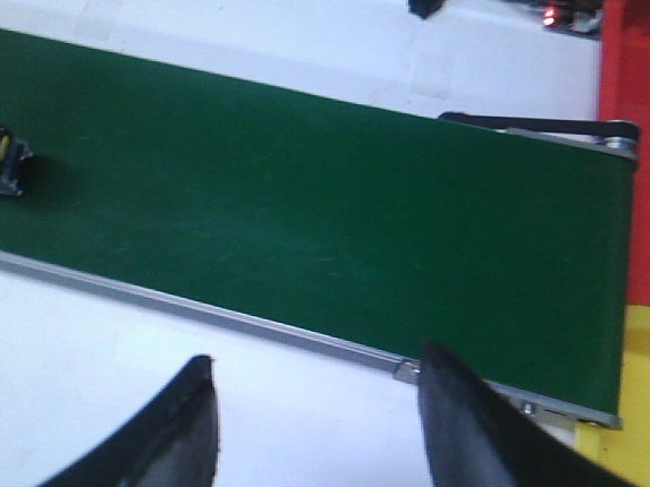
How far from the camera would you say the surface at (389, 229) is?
0.321 meters
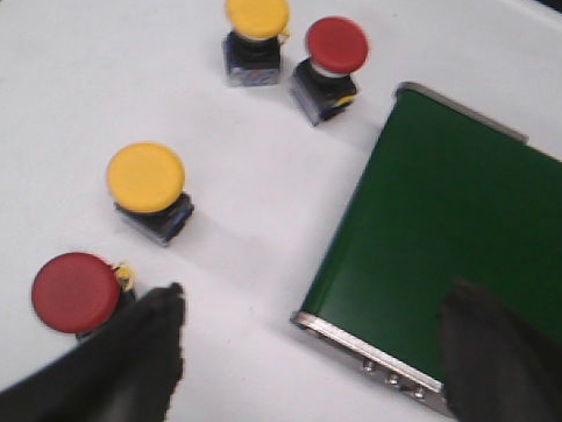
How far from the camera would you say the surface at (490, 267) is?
0.305 meters
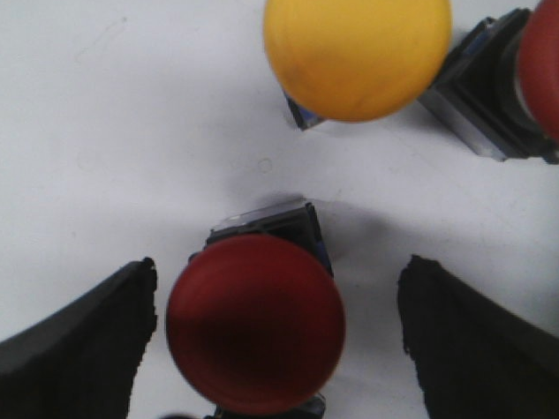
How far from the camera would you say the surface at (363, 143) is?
0.159 meters
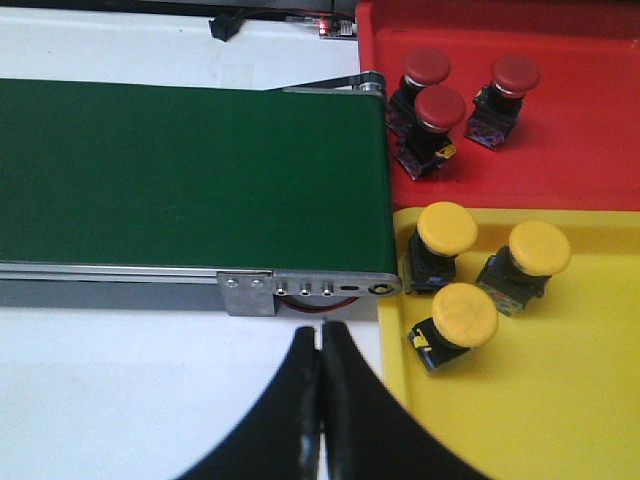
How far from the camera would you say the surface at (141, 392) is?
0.326 meters
